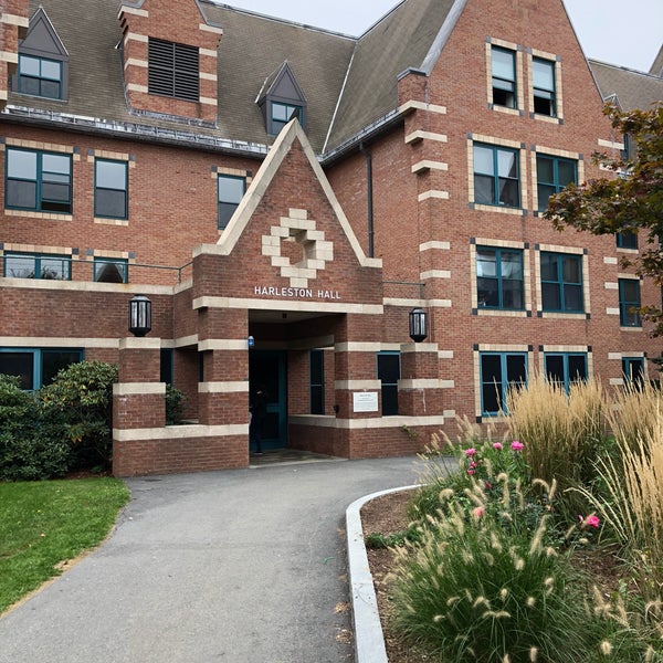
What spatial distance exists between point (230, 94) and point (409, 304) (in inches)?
434

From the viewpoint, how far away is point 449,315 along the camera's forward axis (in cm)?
2003

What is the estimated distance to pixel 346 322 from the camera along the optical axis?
16.6 metres

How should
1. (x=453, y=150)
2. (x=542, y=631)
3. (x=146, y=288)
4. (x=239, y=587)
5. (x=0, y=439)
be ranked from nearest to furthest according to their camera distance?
(x=542, y=631), (x=239, y=587), (x=0, y=439), (x=146, y=288), (x=453, y=150)

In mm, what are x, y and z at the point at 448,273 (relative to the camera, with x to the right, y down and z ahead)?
(3381, -1683, 20047)

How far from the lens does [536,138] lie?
2231 centimetres

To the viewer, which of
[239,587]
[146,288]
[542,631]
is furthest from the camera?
[146,288]

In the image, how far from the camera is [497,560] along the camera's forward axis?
4.37 metres

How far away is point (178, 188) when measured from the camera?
22000 millimetres

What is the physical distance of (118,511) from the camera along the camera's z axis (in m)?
10.0

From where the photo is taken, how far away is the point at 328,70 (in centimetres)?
2838

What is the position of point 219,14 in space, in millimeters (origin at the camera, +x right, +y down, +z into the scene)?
(-4505, -12717, 27766)

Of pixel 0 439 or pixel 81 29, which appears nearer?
pixel 0 439

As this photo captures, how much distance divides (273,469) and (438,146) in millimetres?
10994

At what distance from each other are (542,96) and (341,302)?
38.0ft

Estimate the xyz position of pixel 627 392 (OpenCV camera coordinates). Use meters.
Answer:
(3.20, 0.66, 7.48)

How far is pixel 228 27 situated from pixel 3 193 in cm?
1243

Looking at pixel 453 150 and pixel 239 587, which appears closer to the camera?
pixel 239 587

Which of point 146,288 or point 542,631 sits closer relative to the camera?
point 542,631

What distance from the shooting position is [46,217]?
20.0 m

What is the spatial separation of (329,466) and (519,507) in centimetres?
930

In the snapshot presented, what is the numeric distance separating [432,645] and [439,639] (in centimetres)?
10

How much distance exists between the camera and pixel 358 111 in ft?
80.4
